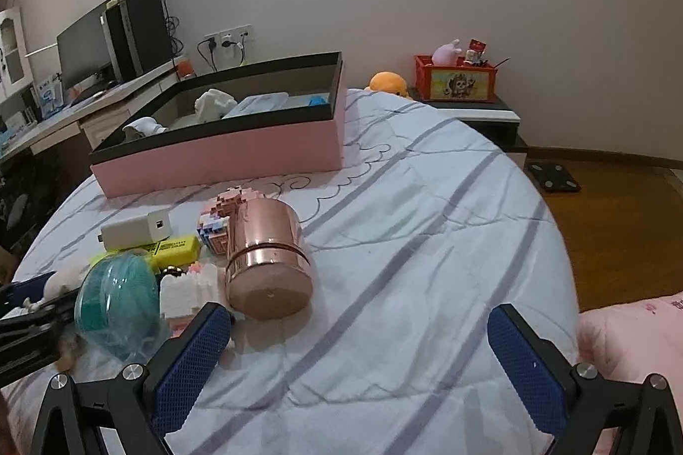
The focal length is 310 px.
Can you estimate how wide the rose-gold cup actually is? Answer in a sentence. The real-world width of the rose-gold cup is close to 0.040 m.
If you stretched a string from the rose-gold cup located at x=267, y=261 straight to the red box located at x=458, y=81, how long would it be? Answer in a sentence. The rose-gold cup and the red box sit about 1.217 m from each other.
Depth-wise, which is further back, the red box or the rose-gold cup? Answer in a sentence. Of the red box and the rose-gold cup, the one with the larger depth is the red box.
